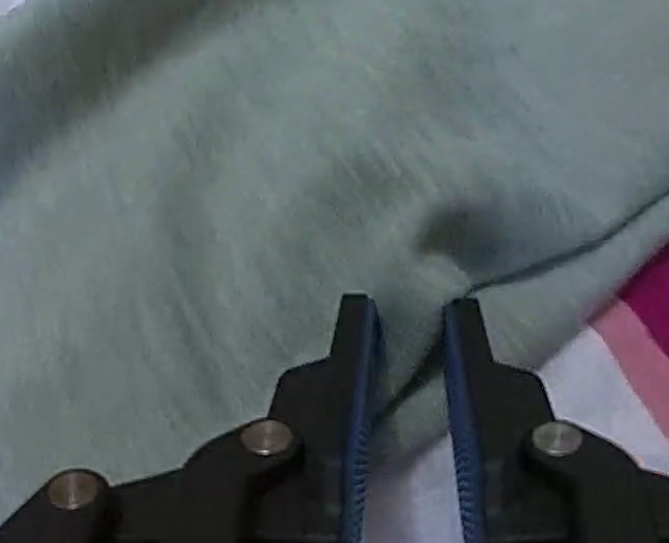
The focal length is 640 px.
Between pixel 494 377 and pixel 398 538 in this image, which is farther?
pixel 398 538

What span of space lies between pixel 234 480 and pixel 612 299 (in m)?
0.110

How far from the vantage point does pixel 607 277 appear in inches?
5.79

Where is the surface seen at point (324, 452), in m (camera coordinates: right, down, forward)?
(-0.002, 0.025, 0.086)

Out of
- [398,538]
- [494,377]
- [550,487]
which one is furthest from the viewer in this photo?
[398,538]

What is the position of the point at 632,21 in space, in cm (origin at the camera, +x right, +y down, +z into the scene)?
(9.4, -7.7, 17.2)

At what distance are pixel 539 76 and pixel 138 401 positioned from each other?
0.441ft

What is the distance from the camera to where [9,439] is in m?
0.137

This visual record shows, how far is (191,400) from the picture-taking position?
5.35 inches

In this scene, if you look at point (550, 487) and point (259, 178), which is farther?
point (259, 178)

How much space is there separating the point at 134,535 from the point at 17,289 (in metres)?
0.099

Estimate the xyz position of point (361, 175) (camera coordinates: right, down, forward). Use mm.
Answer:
(6, -23, 150)

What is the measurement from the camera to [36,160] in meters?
0.162

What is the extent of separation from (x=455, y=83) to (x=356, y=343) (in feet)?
0.281

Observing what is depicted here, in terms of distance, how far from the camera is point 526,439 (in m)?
0.083

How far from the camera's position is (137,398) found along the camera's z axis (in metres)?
0.137

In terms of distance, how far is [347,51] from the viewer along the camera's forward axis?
16.6 centimetres

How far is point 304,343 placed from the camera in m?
0.138

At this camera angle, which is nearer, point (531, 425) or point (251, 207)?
point (531, 425)

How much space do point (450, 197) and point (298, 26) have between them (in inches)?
2.79

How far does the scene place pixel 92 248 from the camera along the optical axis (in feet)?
0.492

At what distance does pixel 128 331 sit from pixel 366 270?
0.057 m

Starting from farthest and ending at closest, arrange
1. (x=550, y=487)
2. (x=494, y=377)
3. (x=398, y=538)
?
(x=398, y=538)
(x=494, y=377)
(x=550, y=487)
